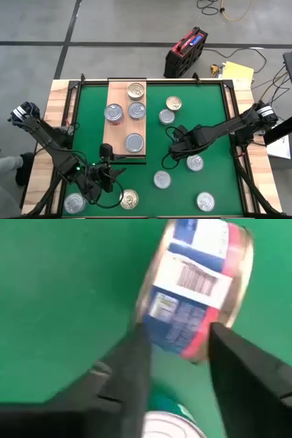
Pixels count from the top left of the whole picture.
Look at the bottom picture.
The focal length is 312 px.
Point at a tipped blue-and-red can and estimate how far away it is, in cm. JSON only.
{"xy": [195, 283], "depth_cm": 11.9}
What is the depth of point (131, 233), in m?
0.223
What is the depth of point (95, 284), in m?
0.221
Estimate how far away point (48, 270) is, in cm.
21.6
